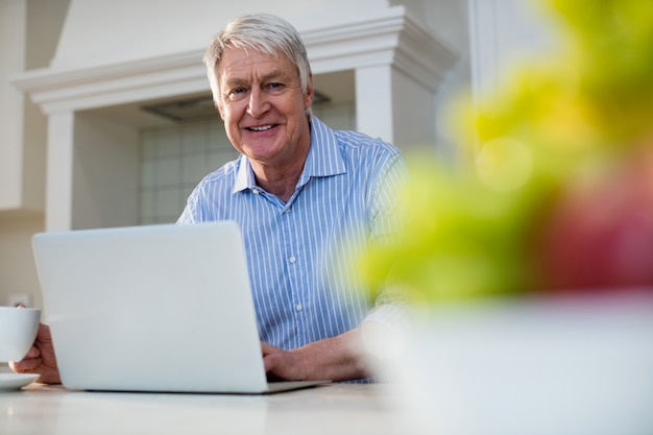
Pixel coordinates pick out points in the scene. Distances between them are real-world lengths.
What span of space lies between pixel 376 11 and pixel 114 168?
1316mm

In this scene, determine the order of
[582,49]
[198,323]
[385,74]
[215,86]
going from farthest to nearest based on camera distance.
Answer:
[385,74] > [215,86] > [198,323] > [582,49]

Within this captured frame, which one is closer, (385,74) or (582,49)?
(582,49)

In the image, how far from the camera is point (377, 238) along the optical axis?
149cm

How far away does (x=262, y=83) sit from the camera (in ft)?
5.29

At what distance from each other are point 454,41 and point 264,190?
124 centimetres

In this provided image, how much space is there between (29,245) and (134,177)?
1.67ft

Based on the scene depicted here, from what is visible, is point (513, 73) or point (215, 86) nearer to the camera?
point (513, 73)

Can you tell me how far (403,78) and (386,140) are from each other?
22 cm

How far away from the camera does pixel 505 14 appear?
7.16ft

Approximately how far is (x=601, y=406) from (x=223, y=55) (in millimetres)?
1433

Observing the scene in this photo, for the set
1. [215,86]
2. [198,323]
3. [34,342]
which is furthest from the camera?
[215,86]

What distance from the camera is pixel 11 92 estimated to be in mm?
2936

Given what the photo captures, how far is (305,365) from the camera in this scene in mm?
1131

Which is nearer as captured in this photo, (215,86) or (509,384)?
(509,384)

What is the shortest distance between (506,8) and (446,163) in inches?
79.2

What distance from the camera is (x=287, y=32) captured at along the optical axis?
5.20 feet

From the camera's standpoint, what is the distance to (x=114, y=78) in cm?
266

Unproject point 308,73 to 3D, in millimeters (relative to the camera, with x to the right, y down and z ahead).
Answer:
(-39, -306, 1692)

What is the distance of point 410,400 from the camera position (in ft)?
1.14

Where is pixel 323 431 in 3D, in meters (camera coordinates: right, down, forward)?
(0.00, 0.16, 0.59)

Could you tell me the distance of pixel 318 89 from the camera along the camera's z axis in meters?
2.56

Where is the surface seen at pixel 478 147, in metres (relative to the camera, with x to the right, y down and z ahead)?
(0.05, -0.02, 0.28)
